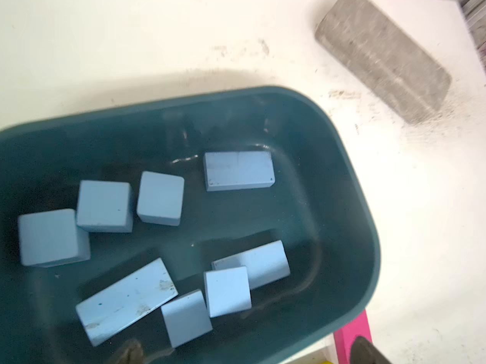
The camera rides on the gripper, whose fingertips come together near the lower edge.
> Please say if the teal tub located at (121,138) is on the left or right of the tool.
Should be left.
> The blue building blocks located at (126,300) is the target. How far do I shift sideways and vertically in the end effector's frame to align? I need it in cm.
Shift 8.4 cm to the left and 4.9 cm down.
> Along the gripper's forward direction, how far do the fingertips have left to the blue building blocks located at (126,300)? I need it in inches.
About 2.8 in, forward only.
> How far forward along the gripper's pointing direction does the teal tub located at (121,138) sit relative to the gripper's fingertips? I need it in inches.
Around 4.9 in to go.
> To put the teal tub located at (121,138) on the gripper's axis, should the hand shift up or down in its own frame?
To aim directly at the teal tub located at (121,138), the end effector must shift, in its own frame, up.
